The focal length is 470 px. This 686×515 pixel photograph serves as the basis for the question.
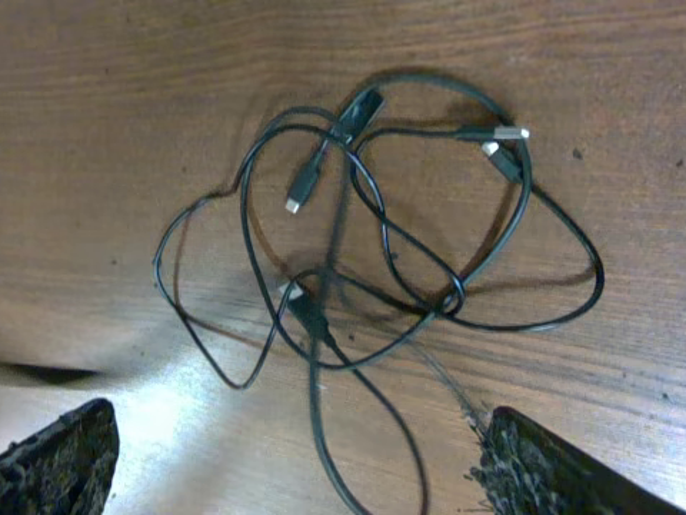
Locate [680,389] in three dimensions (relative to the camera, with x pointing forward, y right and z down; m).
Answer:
(0.227, 0.157, 0.062)

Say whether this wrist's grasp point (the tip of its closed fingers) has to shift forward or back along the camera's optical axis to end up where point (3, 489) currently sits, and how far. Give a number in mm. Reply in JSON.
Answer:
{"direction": "back", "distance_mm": 38}

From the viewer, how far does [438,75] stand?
245mm

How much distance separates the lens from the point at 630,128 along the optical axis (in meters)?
0.218

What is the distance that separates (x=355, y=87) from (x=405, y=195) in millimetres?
67

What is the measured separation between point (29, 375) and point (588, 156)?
50.0 cm

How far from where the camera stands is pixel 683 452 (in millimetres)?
231

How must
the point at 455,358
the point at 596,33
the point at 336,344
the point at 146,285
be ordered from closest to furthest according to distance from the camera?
1. the point at 596,33
2. the point at 455,358
3. the point at 336,344
4. the point at 146,285

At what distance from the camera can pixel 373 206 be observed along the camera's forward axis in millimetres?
270

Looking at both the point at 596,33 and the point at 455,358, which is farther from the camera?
the point at 455,358

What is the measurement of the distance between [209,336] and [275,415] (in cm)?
7.4

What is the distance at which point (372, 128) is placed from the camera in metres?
0.263

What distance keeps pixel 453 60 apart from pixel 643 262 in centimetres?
13.3

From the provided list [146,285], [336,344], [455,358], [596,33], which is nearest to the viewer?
[596,33]

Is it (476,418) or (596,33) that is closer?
(596,33)

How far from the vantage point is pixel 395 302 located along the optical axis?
274 millimetres

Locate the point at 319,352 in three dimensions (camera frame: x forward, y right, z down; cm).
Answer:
(30.0, -1.6, 6.1)

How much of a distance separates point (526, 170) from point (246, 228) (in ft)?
0.561

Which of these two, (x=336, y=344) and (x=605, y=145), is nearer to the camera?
(x=605, y=145)

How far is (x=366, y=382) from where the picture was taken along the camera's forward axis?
290mm

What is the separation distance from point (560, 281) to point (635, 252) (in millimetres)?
34

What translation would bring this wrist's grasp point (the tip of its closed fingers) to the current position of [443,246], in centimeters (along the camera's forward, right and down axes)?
(16.4, 6.2, -4.0)

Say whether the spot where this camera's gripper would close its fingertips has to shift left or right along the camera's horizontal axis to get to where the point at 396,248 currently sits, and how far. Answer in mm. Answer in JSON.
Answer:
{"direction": "right", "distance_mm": 38}

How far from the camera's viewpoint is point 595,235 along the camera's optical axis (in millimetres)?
230

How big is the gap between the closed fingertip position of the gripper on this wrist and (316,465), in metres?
0.245

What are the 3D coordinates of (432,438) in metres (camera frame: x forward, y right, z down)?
(0.279, 0.052, 0.107)

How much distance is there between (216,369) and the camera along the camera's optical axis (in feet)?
1.103
